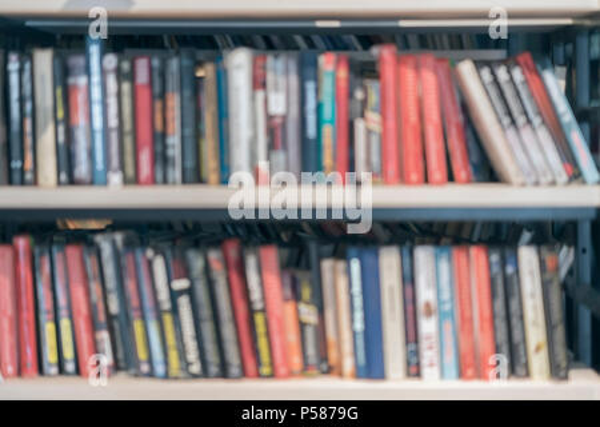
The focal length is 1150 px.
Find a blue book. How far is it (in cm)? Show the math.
Location: (96, 110)
Endpoints: (94, 38), (100, 184)
Size in the image = sqrt((100 - 94)**2 + (184 - 38)**2) = 146 px
True size ~ 22.5 cm
Depth = focal length * true size / size in the image = 1150 * 22.5 / 146 = 177.2 cm
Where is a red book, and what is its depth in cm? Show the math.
Location: (26, 306)
Endpoints: (22, 236), (30, 375)
Size in the image = sqrt((30 - 22)**2 + (375 - 236)**2) = 139 px
True size ~ 21.7 cm
Depth = focal length * true size / size in the image = 1150 * 21.7 / 139 = 179.5 cm
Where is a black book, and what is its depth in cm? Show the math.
Location: (188, 119)
Endpoints: (187, 51), (190, 182)
Size in the image = sqrt((190 - 187)**2 + (182 - 51)**2) = 131 px
True size ~ 20.1 cm
Depth = focal length * true size / size in the image = 1150 * 20.1 / 131 = 176.5 cm
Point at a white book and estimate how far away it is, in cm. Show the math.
Location: (534, 312)
Endpoints: (527, 246), (540, 379)
Size in the image = sqrt((540 - 527)**2 + (379 - 246)**2) = 134 px
True size ~ 20.7 cm
Depth = focal length * true size / size in the image = 1150 * 20.7 / 134 = 177.6 cm
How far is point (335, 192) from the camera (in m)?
1.737
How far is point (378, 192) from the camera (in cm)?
173.4
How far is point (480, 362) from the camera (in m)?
1.789
